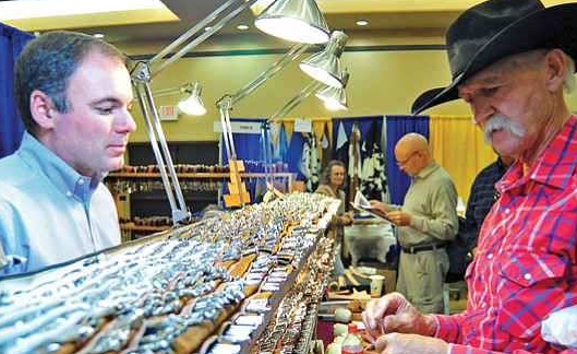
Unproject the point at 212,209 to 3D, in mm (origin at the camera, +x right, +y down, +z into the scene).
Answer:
(-501, 212, 2979)

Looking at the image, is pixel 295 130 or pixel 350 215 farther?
pixel 295 130

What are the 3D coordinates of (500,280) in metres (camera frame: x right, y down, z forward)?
(0.69, 0.34, 1.50)

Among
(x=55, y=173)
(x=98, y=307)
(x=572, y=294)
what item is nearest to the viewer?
(x=98, y=307)

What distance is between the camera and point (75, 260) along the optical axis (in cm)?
107

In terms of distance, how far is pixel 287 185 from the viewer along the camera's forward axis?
5.77 meters

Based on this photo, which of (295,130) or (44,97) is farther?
(295,130)

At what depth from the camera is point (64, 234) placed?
1.56 meters

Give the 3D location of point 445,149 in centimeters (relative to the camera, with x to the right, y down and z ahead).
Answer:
(274, -48, 816)

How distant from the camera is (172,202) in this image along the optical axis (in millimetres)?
1997

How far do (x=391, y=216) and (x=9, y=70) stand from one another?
352 cm

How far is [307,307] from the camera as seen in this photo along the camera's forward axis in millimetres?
2384

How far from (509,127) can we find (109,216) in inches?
67.1

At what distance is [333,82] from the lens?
10.1 ft

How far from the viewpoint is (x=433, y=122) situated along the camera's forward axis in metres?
8.10

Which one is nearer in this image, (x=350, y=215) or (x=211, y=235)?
(x=211, y=235)

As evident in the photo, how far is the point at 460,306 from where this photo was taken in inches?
295

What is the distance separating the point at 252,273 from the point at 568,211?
94cm

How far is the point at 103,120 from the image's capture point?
5.24ft

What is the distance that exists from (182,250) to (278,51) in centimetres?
822

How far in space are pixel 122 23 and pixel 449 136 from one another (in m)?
5.80

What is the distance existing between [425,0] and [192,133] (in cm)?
475

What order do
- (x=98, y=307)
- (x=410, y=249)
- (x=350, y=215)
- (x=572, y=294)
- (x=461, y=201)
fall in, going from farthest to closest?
(x=461, y=201) → (x=350, y=215) → (x=410, y=249) → (x=572, y=294) → (x=98, y=307)
